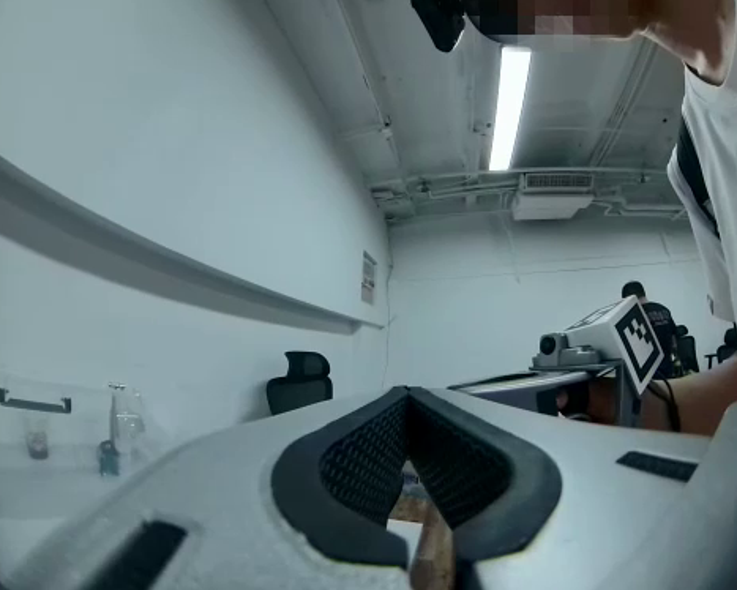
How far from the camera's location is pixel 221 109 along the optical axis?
0.81 metres

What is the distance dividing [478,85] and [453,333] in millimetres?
2306

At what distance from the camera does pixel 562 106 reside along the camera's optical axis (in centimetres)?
123.5

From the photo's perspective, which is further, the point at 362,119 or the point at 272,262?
the point at 362,119

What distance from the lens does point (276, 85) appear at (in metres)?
1.07

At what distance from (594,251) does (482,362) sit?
1841mm

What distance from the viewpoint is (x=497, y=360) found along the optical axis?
2.27 meters

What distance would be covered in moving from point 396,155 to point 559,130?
155.3cm

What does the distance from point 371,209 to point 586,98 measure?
7.383 ft

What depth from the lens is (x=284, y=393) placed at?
47.46 inches

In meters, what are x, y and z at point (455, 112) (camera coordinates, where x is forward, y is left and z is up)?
(1.541, -0.674, 1.483)

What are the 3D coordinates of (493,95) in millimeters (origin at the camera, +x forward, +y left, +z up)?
(1255, -876, 1458)

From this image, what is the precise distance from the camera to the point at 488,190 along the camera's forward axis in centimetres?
216.5

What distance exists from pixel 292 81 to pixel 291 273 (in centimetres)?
123.1

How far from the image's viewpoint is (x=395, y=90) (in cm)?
144.5

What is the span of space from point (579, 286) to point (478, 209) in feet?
4.83

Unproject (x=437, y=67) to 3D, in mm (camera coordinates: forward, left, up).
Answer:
(1208, -443, 1601)

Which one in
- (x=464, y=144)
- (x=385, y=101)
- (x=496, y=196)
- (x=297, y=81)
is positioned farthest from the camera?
(x=496, y=196)

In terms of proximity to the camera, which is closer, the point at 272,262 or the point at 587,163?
the point at 272,262

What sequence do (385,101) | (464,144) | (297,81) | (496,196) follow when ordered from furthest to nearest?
(496,196) → (464,144) → (385,101) → (297,81)

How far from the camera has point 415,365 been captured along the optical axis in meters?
2.56

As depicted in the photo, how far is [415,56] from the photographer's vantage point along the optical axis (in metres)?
1.16

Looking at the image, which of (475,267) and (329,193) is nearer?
(329,193)
